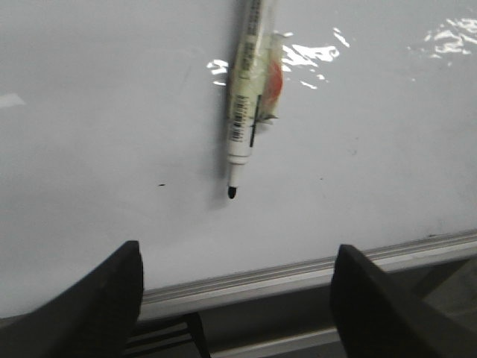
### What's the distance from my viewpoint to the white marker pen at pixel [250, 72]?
Roughly 18.1 centimeters from the viewpoint.

